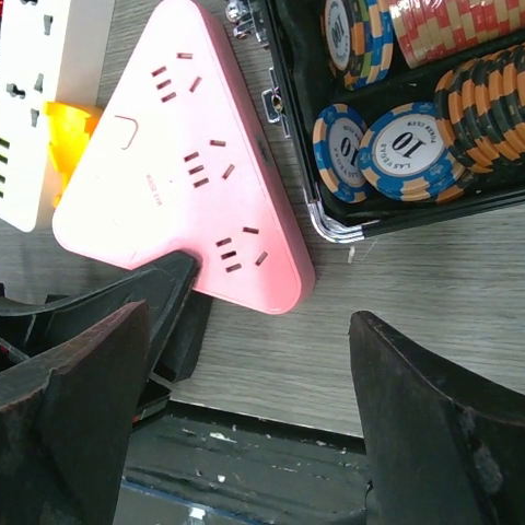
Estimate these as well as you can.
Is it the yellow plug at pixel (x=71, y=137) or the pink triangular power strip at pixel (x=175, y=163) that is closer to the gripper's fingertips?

the pink triangular power strip

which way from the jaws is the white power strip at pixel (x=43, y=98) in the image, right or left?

left

